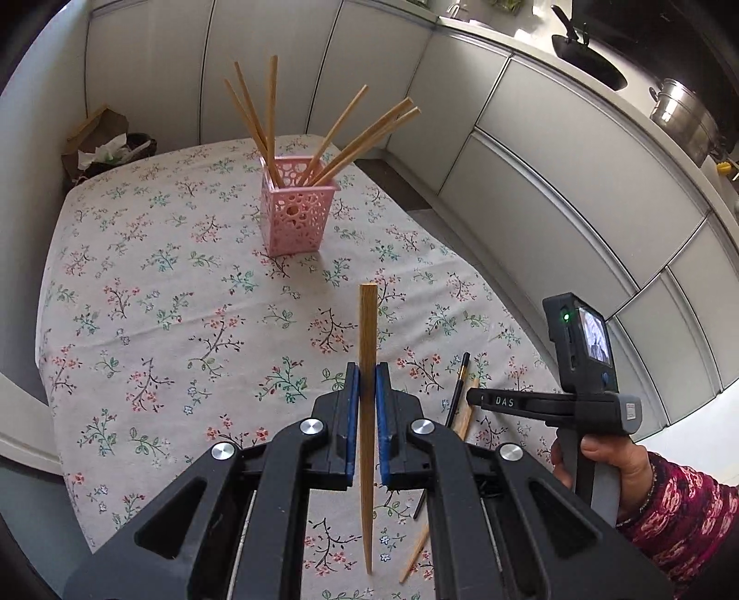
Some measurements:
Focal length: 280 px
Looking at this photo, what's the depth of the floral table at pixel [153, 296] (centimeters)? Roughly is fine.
25

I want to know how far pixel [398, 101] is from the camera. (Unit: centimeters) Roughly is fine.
98

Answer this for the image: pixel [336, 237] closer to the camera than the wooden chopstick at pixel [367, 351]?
No

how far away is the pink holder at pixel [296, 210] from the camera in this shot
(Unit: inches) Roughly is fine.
11

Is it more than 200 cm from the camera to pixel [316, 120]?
No

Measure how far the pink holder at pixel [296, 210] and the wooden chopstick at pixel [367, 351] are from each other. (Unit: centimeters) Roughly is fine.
23

